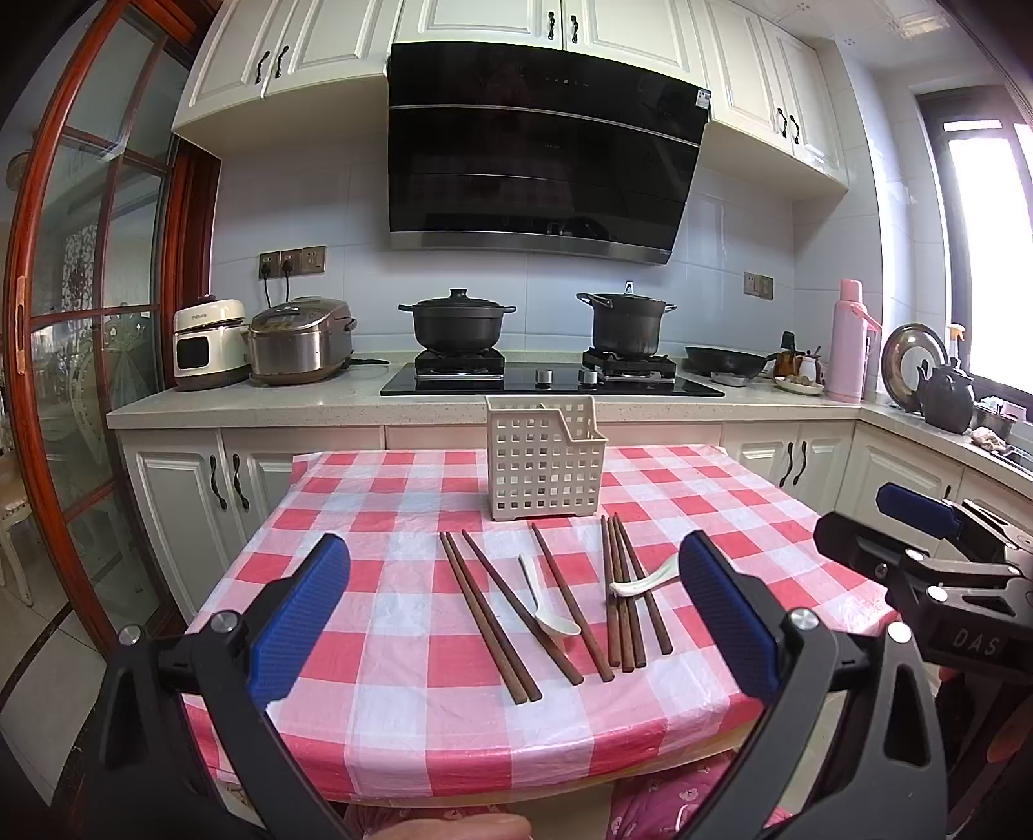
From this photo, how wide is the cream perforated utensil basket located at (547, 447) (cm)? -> 14.5cm
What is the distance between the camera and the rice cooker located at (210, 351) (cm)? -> 82.1cm
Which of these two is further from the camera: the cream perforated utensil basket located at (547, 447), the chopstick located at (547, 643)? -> the cream perforated utensil basket
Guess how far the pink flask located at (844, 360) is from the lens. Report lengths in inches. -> 35.9in
